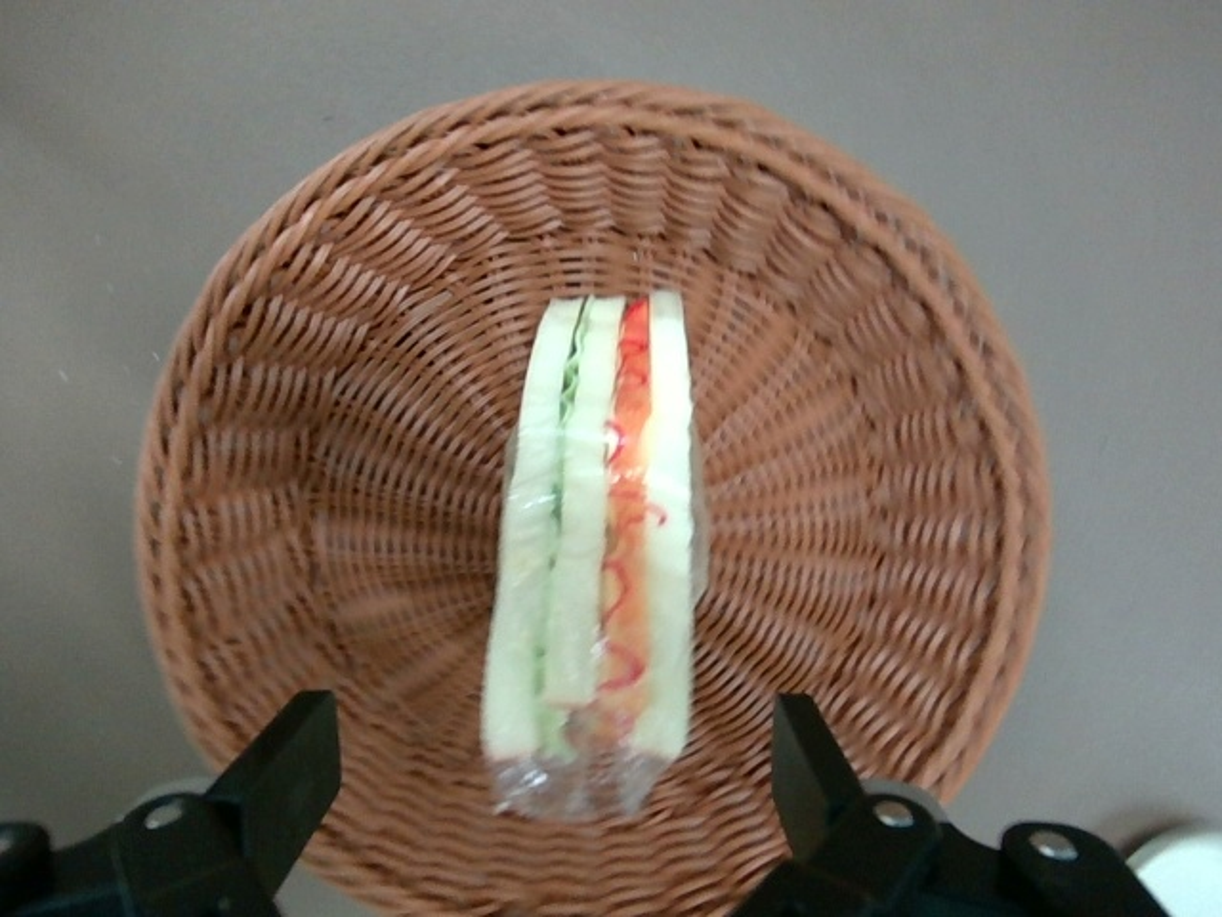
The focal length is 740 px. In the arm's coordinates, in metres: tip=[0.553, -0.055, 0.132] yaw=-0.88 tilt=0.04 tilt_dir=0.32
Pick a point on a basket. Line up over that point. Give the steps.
Basket: pixel (346, 346)
Spot straight below the gripper: (562, 698)
Offset right in the picture ≈ -0.080 m
Offset up in the picture ≈ 0.083 m
Picture right, in the arm's axes = (cos(yaw), sin(yaw)) = (cos(-0.88), sin(-0.88)) = (0.637, -0.771)
Picture up, in the arm's axes = (-sin(yaw), cos(yaw)) = (0.771, 0.637)
Move = offset right × picture right + offset up × picture up = -0.080 × (0.637, -0.771) + 0.083 × (0.771, 0.637) = (0.013, 0.115) m
New position = tip + move = (0.553, -0.055) + (0.013, 0.115) = (0.566, 0.060) m
Distance to move = √(0.013² + 0.115²) = 0.116 m
Lined up already (within 0.02 m)? 0.116 ≥ 0.02, so no
